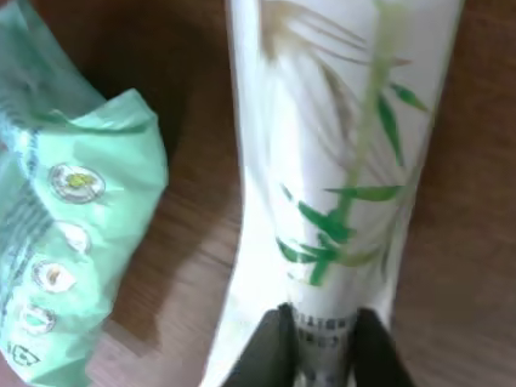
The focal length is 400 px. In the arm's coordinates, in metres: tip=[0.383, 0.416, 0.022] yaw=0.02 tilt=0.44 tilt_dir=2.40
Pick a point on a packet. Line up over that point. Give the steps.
Packet: at (45, 216)
Going straight down, the gripper lands at: (345, 289)
Gap right in the image ≈ -0.085 m
Gap up in the image ≈ 0.023 m
Image right, in the arm's axes = (cos(yaw), sin(yaw)) = (cos(0.02), sin(0.02)) = (1.000, 0.020)
Image up, in the arm's axes = (-sin(yaw), cos(yaw)) = (-0.020, 1.000)
Move = gap right × image right + gap up × image up = -0.085 × (1.000, 0.020) + 0.023 × (-0.020, 1.000) = (-0.085, 0.021) m
New position = tip + move = (0.383, 0.416) + (-0.085, 0.021) = (0.298, 0.437) m
Length of the move = √((-0.085)² + 0.021²) = 0.088 m
Lined up already (within 0.02 m)? 0.088 ≥ 0.02, so no
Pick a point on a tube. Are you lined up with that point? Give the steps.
Tube: at (342, 154)
Going straight down, the gripper lands at: (345, 289)
Gap right in the image ≈ 0.010 m
Gap up in the image ≈ 0.044 m
Image right, in the arm's axes = (cos(yaw), sin(yaw)) = (cos(0.02), sin(0.02)) = (1.000, 0.020)
Image up, in the arm's axes = (-sin(yaw), cos(yaw)) = (-0.020, 1.000)
Move = gap right × image right + gap up × image up = 0.010 × (1.000, 0.020) + 0.044 × (-0.020, 1.000) = (0.009, 0.044) m
New position = tip + move = (0.383, 0.416) + (0.009, 0.044) = (0.392, 0.460) m
Length of the move = √(0.009² + 0.044²) = 0.045 m
Lined up (within 0.02 m)? 0.045 ≥ 0.02, so no
